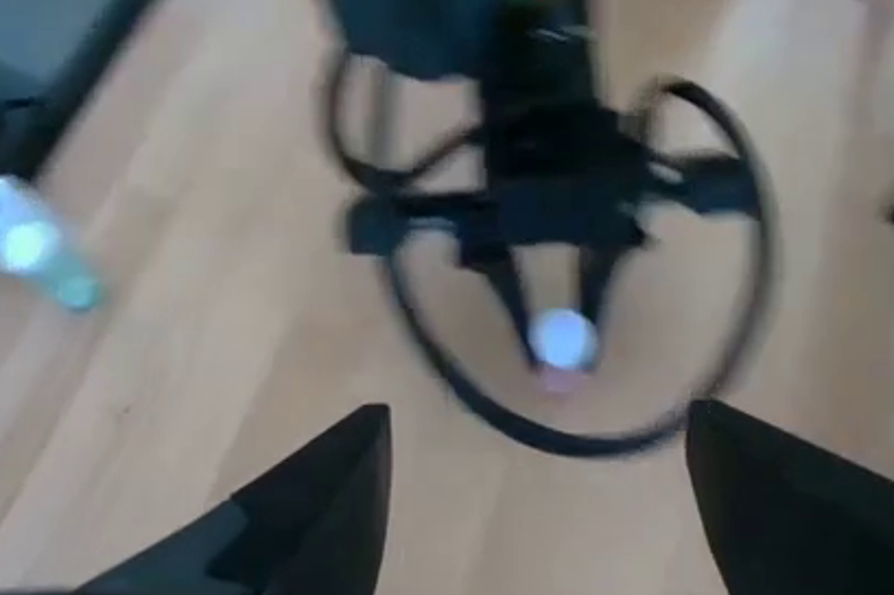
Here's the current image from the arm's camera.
If I tell you to grab whichever is farther right in the image, which do you take, the small whitish white-capped bottle at 5,219 or the white cap at 562,340?
The white cap

In this photo, which edge of the small whitish white-capped bottle at 5,219 faces toward the white cap at 562,340: left or right?
Right

